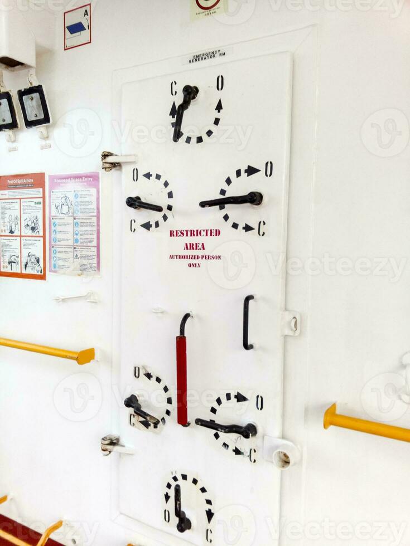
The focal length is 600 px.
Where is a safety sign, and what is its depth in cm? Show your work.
Location: (74, 224)
Endpoints: (74, 175), (74, 274)
Apparent size = 274 − 175 = 99 px
True size ≈ 41.9 cm
Depth = focal length × true size ÷ apparent size = 600 × 41.9 ÷ 99 = 253.9 cm
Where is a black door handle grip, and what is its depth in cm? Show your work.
Location: (235, 200)
Endpoints: (199, 204), (263, 197)
Apparent size = √((263 − 199)² + (204 − 197)²) = 64 px
True size ≈ 21.6 cm
Depth = focal length × true size ÷ apparent size = 600 × 21.6 ÷ 64 = 202.5 cm
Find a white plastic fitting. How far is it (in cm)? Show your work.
Location: (280, 452)
Endpoints: (263, 443), (298, 462)
Apparent size = √((298 − 263)² + (462 − 443)²) = 40 px
True size ≈ 13.5 cm
Depth = focal length × true size ÷ apparent size = 600 × 13.5 ÷ 40 = 202.5 cm
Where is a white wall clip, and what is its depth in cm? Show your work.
Location: (85, 296)
Endpoints: (53, 298), (97, 297)
Apparent size = √((97 − 53)² + (298 − 297)²) = 44 px
True size ≈ 18.3 cm
Depth = focal length × true size ÷ apparent size = 600 × 18.3 ÷ 44 = 249.5 cm
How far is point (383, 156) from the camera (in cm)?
190.8
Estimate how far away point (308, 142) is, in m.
2.006
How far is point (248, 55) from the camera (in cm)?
207.6
